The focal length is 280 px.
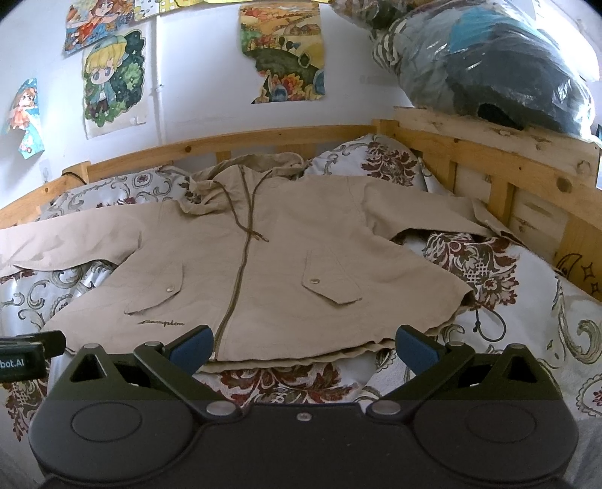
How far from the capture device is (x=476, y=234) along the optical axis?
1.241 ft

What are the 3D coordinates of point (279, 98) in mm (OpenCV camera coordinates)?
(-78, -519, 800)

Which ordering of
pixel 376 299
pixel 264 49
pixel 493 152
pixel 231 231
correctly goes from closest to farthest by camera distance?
1. pixel 376 299
2. pixel 493 152
3. pixel 231 231
4. pixel 264 49

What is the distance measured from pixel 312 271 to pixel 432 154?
0.462 meters

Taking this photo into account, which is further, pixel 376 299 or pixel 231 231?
pixel 231 231

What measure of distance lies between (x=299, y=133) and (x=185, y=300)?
0.623 m

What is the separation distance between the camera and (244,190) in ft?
2.153

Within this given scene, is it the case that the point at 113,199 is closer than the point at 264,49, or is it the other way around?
the point at 113,199

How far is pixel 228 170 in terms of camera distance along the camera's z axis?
671 mm

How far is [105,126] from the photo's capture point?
0.708 m

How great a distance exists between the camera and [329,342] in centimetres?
30.5

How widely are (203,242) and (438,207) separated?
1.573 ft

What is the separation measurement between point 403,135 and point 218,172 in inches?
21.98

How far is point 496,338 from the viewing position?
0.795ft

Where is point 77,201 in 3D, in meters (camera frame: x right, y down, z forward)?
(-0.602, -0.154, 0.556)

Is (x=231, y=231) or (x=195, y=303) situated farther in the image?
(x=231, y=231)

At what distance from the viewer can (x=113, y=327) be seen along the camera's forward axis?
1.122 feet

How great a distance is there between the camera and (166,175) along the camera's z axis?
75.2 centimetres

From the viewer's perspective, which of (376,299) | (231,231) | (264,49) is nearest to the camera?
(376,299)

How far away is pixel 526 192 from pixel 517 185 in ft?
0.105

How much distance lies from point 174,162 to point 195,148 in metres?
0.084

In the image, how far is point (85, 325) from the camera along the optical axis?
0.321 metres

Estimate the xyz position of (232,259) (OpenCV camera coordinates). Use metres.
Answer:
(-0.136, 0.000, 0.526)
